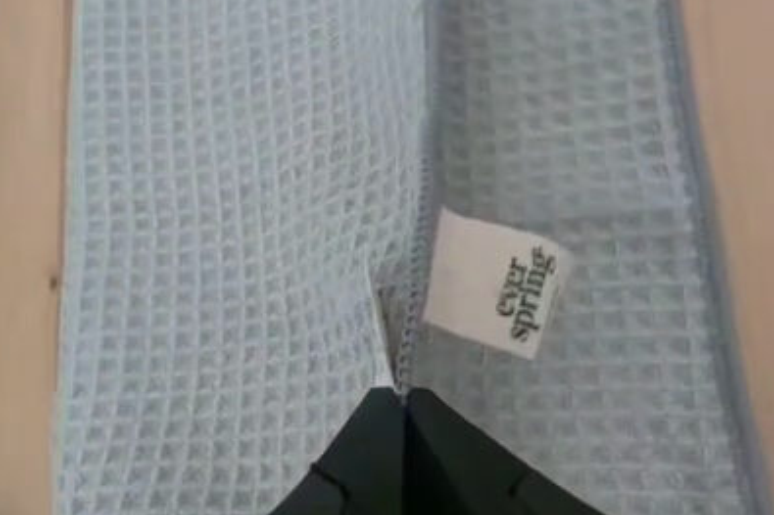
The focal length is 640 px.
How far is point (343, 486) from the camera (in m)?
0.07
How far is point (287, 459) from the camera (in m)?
0.17
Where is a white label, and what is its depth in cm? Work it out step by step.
Location: (496, 292)
Opposite edges: (432, 266), (554, 303)
Span in the image = sqrt((554 - 432)**2 + (303 - 266)**2) = 127 px
True span ~ 3.3 cm
Depth = focal length * true span / span in the image = 640 * 3.3 / 127 = 16.6 cm
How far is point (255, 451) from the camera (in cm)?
17.4
